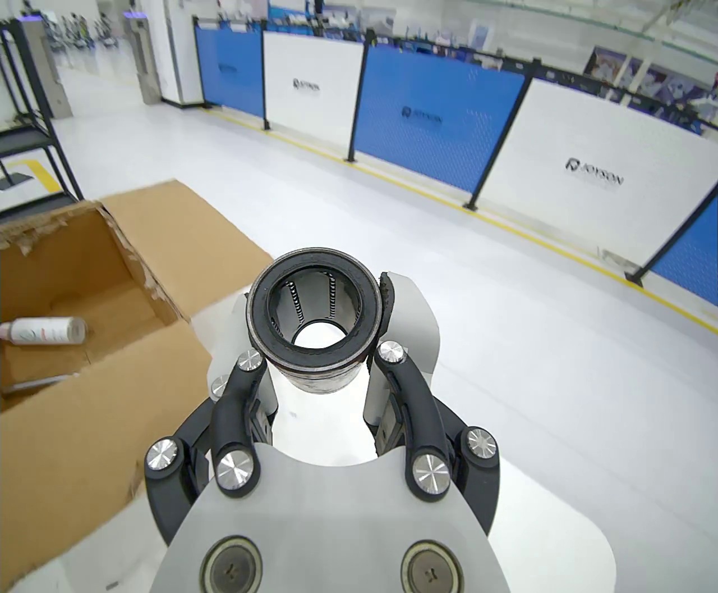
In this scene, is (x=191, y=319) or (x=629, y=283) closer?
(x=191, y=319)

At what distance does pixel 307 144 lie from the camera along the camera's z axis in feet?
10.13

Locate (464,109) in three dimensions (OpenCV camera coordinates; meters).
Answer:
(1.000, -1.478, 2.077)

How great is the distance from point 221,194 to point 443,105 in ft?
6.39

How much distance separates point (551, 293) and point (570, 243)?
0.80 meters

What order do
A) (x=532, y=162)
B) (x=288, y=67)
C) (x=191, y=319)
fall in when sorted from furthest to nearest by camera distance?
(x=288, y=67) → (x=532, y=162) → (x=191, y=319)

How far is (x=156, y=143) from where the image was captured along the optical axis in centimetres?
263.7

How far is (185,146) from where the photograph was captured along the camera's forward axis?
2.66 m

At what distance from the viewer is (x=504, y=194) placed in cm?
219.2

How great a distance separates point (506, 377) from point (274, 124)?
142.57 inches

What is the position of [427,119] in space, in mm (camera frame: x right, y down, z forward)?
(761, -1510, 2278)

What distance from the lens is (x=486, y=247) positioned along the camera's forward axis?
196.7 cm

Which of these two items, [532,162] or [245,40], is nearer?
[532,162]

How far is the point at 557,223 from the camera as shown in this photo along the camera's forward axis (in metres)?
2.05

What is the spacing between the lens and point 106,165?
2196 mm

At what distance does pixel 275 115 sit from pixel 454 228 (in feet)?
8.43

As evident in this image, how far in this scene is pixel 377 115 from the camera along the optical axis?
252.3 cm

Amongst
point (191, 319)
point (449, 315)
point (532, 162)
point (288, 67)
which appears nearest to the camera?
point (191, 319)

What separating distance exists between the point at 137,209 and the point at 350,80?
2.89 m

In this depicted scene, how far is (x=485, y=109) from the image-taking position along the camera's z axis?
1.99m

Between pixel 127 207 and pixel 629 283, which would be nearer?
pixel 127 207

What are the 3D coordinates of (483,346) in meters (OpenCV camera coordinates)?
(0.705, 0.266, 1.316)

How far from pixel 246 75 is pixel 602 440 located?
14.570 feet
